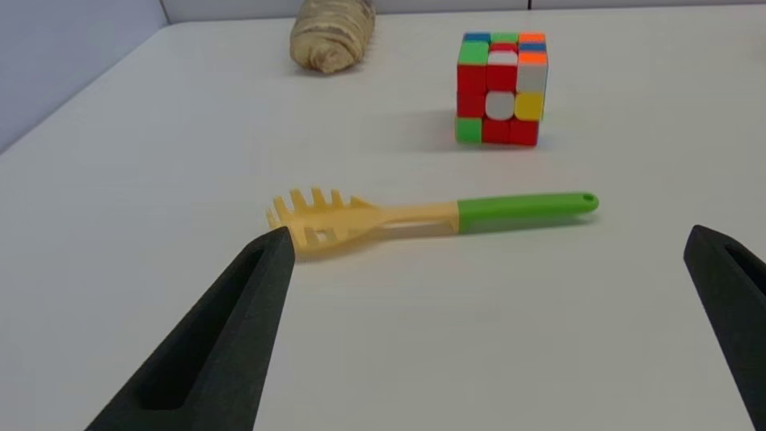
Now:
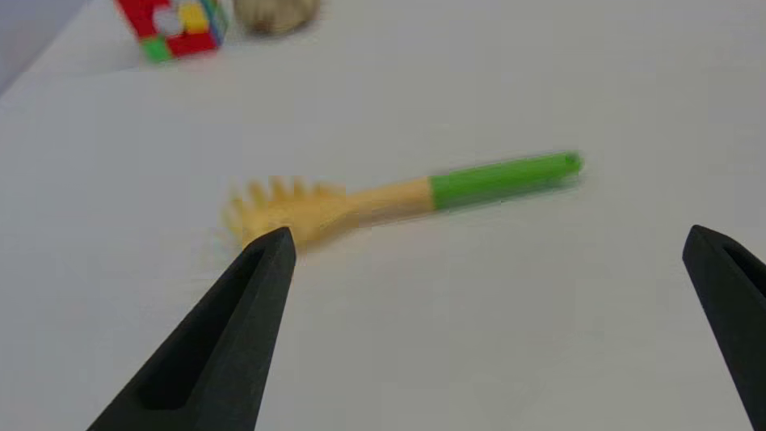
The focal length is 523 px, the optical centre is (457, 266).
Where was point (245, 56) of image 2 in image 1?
[295, 87]
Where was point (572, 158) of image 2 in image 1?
[589, 196]
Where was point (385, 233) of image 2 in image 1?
[412, 247]
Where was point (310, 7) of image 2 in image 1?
[359, 52]
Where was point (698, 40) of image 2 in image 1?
[711, 112]
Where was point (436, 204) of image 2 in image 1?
[461, 226]
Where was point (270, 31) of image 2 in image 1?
[320, 69]
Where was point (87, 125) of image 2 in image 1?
[144, 132]
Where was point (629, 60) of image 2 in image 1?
[648, 122]
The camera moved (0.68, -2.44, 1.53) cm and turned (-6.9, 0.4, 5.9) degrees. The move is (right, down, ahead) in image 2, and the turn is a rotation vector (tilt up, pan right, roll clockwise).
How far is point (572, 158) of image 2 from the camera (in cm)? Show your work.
Same point in image 1: (589, 196)
Lens distortion: small
Without the rotation = (589, 196) rotated by (6.9, -0.4, -5.9) degrees = (577, 117)
Disparity in y = 117 - 158 = -41 px
Pixels from centre = 117 - 266 = -149 px
Depth = (focal length * move down - pixels from centre * move ahead) / disparity = (523 * (-2.44) - (-149) * 1.53) / (-41) = (-1276.12 - (-227.97)) / (-41) = -1048.15 / (-41) = 25.6 cm
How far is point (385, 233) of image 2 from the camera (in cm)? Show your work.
Same point in image 1: (412, 247)
Lens distortion: small
Without the rotation = (412, 247) rotated by (6.9, -0.4, -5.9) degrees = (403, 188)
Disparity in y = 188 - 233 = -45 px
Pixels from centre = 188 - 266 = -78 px
Depth = (focal length * move down - pixels from centre * move ahead) / disparity = (523 * (-2.44) - (-78) * 1.53) / (-45) = (-1276.12 - (-119.34)) / (-45) = -1156.78 / (-45) = 25.7 cm
